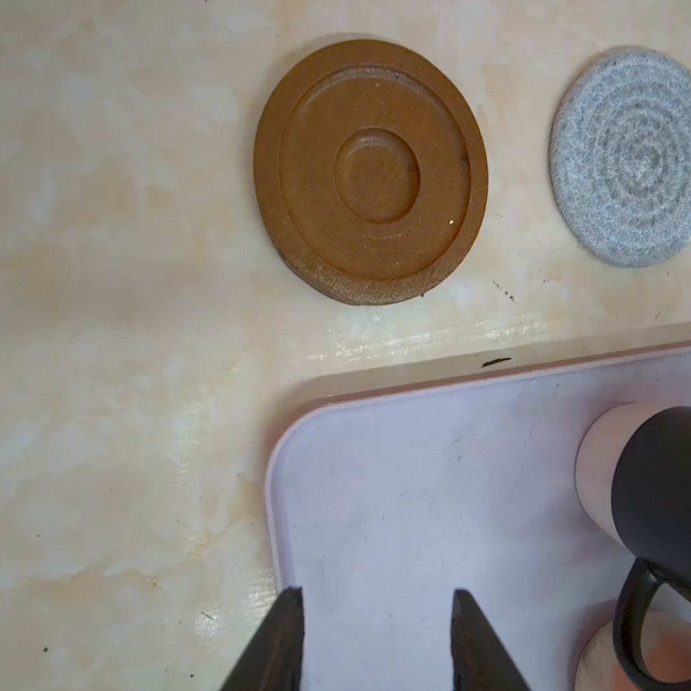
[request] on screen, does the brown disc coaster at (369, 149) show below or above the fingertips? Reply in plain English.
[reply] The brown disc coaster at (369, 149) appears above the fingertips in the picture.
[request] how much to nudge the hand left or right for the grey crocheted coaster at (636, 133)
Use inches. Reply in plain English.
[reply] To line the gripper up with the grey crocheted coaster at (636, 133), it needs to move 5.5 inches right.
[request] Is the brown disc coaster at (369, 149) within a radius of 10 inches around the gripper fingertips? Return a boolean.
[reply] true
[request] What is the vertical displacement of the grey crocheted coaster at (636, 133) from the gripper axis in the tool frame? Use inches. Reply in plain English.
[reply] On the wrist cam picture, the grey crocheted coaster at (636, 133) is away from where the fingers aim, vertically, by 3.3 inches up.
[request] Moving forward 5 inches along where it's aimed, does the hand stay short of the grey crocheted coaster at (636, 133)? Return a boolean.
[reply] true
